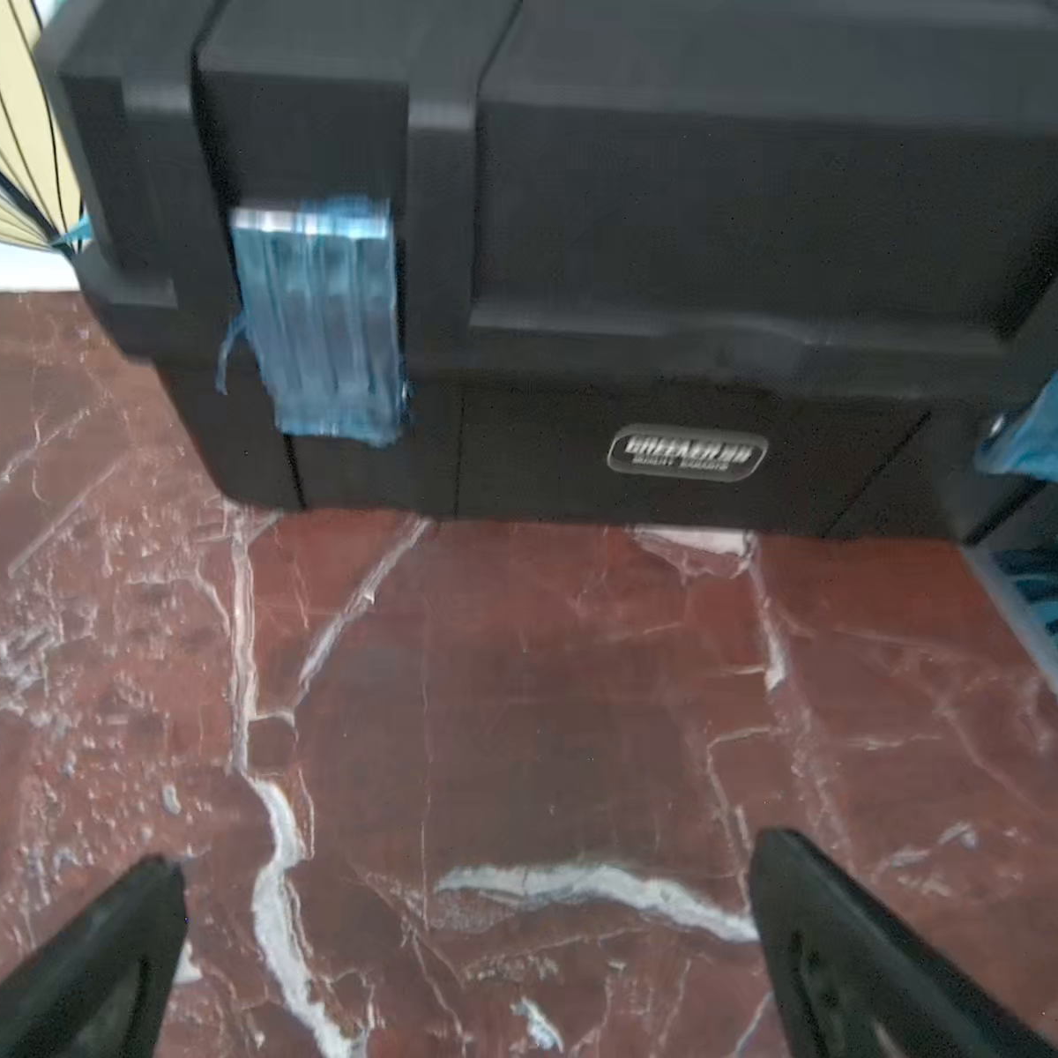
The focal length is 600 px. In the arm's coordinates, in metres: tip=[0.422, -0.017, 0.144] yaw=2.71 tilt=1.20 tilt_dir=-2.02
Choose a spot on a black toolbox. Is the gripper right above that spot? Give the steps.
Black toolbox: at (643, 273)
Where the gripper would land: (455, 970)
Gap right in the image ≈ 0.051 m
Gap up in the image ≈ 0.141 m
Image right, in the arm's axes = (cos(yaw), sin(yaw)) = (cos(2.71), sin(2.71)) = (-0.908, 0.418)
Image up, in the arm's axes = (-sin(yaw), cos(yaw)) = (-0.418, -0.908)
Move = gap right × image right + gap up × image up = 0.051 × (-0.908, 0.418) + 0.141 × (-0.418, -0.908) = (-0.105, -0.107) m
Goal = tip + move = (0.422, -0.017) + (-0.105, -0.107) = (0.317, -0.124) m
Distance to move = √((-0.105)² + (-0.107)²) = 0.150 m
Lined up (within 0.02 m)? 0.150 ≥ 0.02, so no
